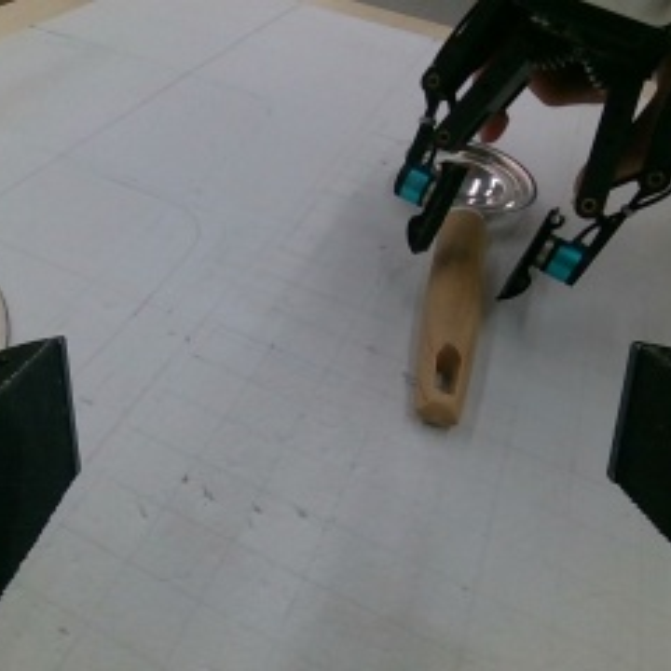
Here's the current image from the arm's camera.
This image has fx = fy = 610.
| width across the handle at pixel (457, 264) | 0.023 meters |
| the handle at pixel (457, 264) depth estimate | 0.264 meters |
